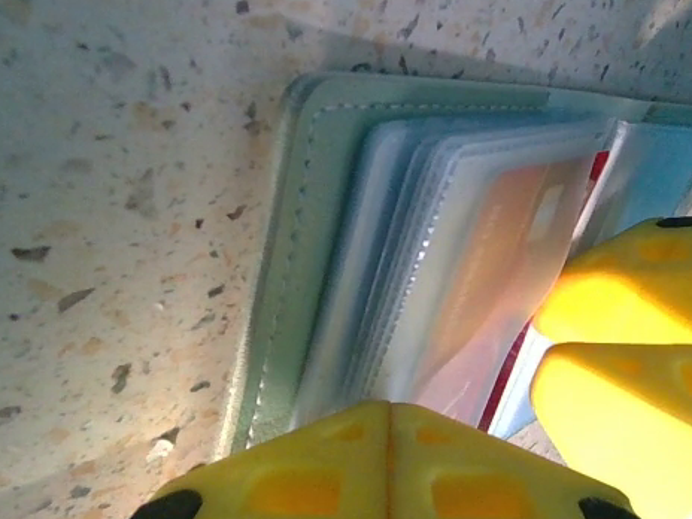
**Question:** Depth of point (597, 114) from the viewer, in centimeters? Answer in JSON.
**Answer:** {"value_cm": 11.3}

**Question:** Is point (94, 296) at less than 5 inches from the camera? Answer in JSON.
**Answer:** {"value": true}

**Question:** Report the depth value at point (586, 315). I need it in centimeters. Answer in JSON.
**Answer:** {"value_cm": 13.2}

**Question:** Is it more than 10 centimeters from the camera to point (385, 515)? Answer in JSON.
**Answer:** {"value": false}

